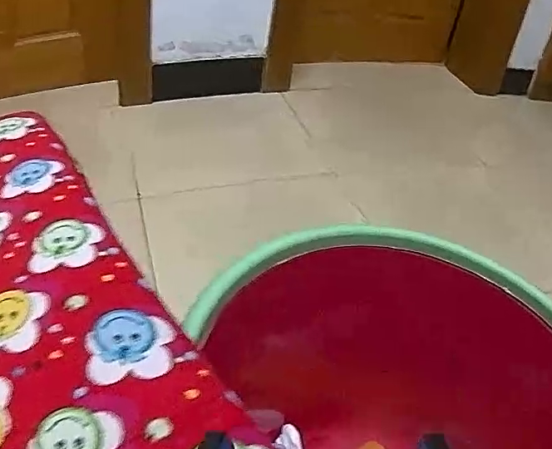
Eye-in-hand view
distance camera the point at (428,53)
approximately 2.02 metres
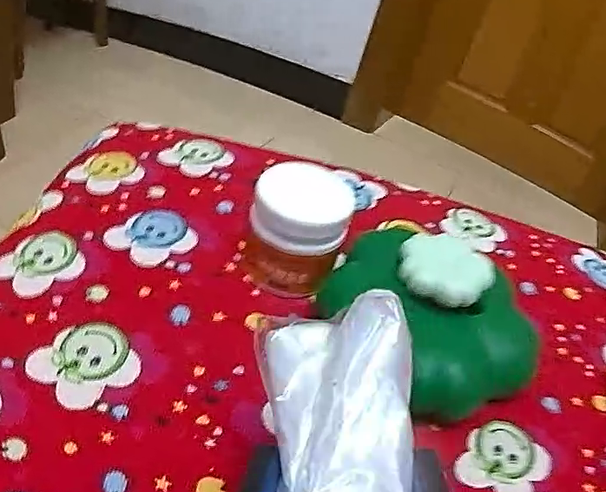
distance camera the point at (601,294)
approximately 0.27 metres
